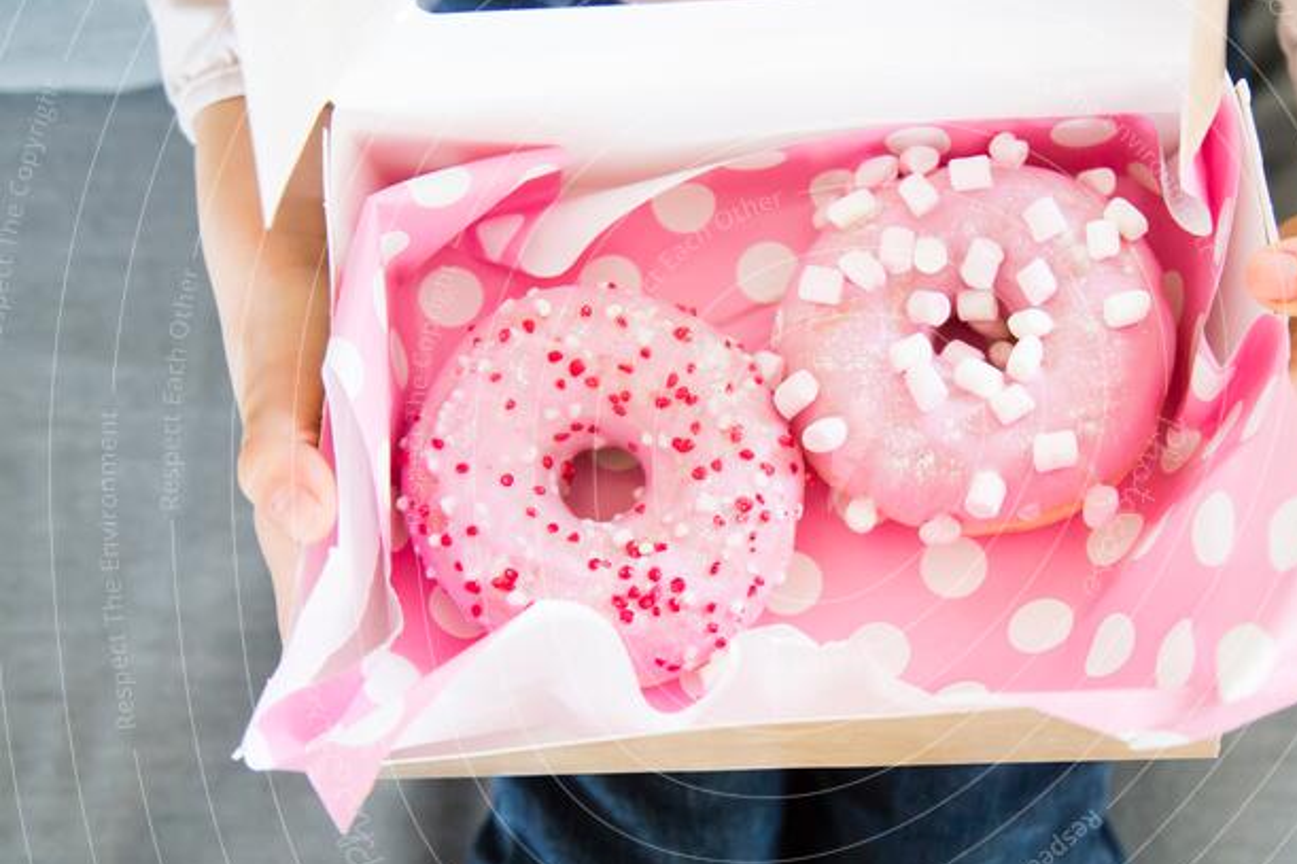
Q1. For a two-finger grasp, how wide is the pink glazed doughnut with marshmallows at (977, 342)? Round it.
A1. Around 9 centimeters.

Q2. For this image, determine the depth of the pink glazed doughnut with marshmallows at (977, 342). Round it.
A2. Around 58 centimeters.

